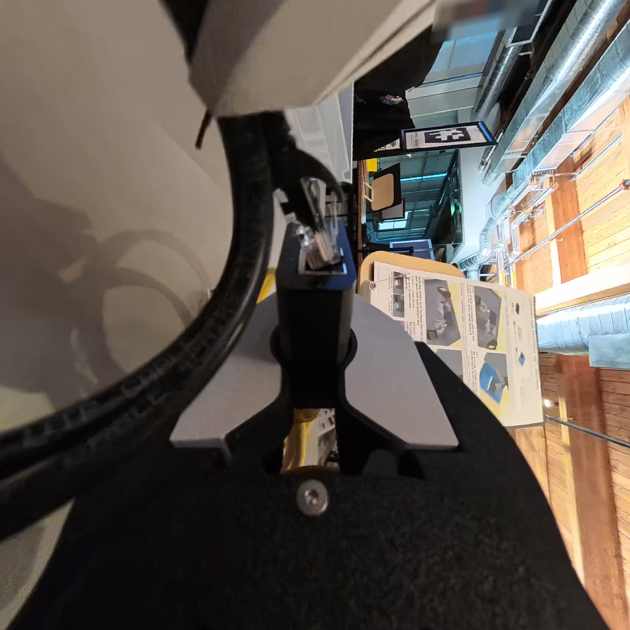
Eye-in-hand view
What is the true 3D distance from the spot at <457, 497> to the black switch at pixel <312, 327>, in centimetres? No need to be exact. 5 cm or so.
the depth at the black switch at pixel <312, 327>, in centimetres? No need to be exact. Its depth is about 7 cm.
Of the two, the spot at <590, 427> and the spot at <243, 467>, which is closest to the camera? The spot at <243, 467> is closer.
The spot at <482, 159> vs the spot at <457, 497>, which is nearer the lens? Going with the spot at <457, 497>.
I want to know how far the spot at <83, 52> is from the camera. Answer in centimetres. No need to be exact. Maybe 13 cm.
